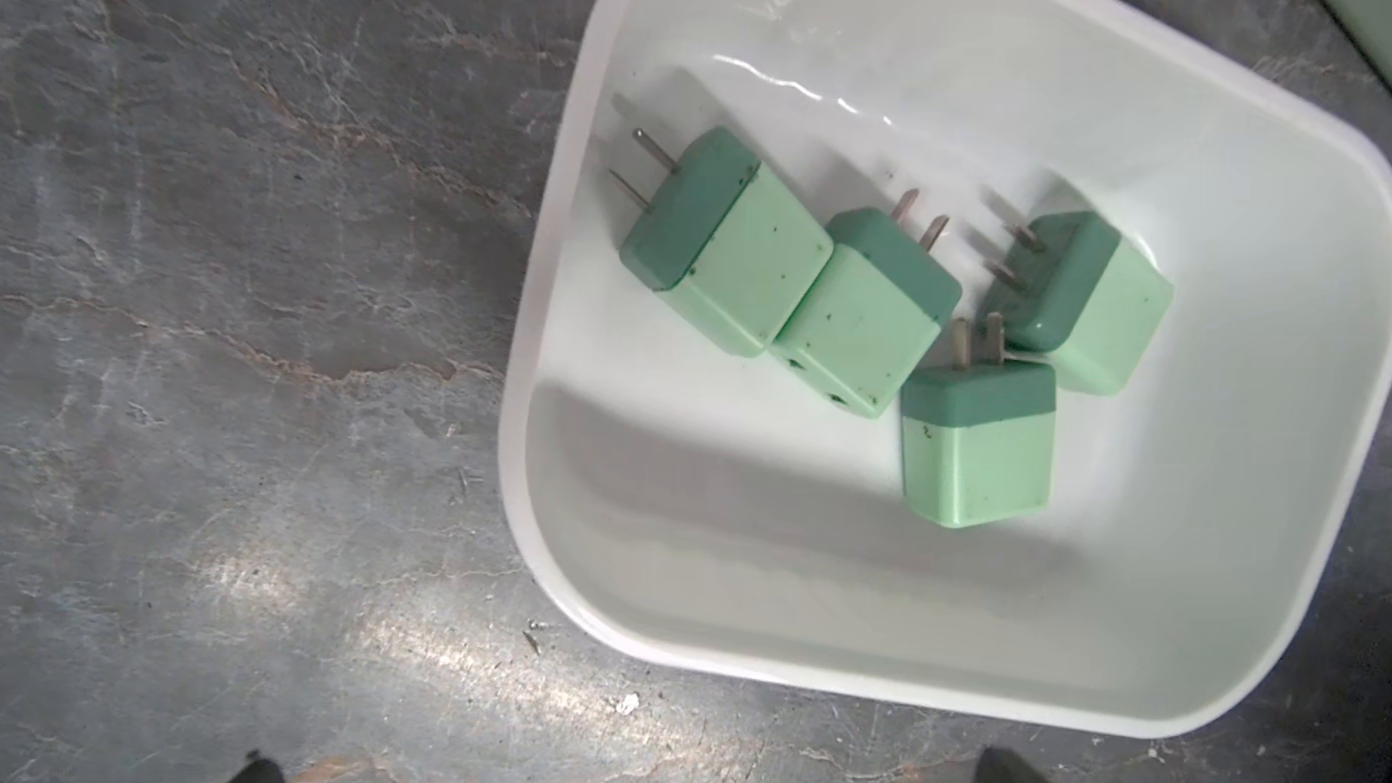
Side to side, the width of the teal box seen at <727, 245> is about 48 mm.
The white tub seen at <807, 12> lies at a distance from the teal box seen at <727, 245> of about 59 mm.
Seen from the camera, the white tub lies at a depth of 175 mm.
